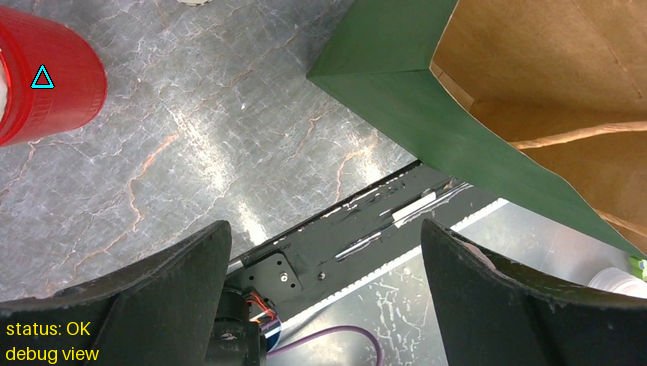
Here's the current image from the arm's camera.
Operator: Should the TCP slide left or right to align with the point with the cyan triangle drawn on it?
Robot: left
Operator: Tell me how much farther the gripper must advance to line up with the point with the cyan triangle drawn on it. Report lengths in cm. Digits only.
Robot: 12
